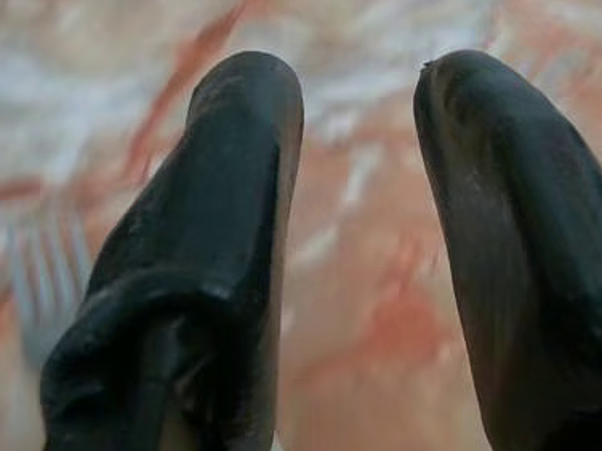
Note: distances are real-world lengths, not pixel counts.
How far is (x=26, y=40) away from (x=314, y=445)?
0.916 feet

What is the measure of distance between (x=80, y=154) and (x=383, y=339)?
151mm

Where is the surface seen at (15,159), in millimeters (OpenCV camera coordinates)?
(-116, -27, 270)

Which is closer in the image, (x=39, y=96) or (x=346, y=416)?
(x=346, y=416)

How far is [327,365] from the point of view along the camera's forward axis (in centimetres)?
19.1

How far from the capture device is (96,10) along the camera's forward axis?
0.373 m

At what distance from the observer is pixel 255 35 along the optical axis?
345mm

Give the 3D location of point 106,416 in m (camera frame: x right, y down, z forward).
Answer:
(-0.020, 0.020, 0.071)

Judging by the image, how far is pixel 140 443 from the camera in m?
0.068

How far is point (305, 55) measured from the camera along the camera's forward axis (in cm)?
32.7

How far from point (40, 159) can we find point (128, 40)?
0.104 meters

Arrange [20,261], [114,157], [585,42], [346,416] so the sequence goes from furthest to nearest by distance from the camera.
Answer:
[585,42] > [114,157] > [20,261] > [346,416]

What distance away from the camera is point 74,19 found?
1.198 feet

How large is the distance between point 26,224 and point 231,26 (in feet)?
0.556

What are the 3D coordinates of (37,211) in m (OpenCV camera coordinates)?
(-0.097, -0.005, 0.245)

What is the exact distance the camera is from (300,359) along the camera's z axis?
0.193 m

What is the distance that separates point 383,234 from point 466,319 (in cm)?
13.8

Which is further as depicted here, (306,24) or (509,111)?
(306,24)

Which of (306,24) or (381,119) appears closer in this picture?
(381,119)

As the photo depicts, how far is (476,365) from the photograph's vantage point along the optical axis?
0.090 meters

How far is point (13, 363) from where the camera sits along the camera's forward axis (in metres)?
0.195

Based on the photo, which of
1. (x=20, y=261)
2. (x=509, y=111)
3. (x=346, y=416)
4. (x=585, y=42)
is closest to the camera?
(x=509, y=111)

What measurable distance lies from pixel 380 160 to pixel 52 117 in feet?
0.485
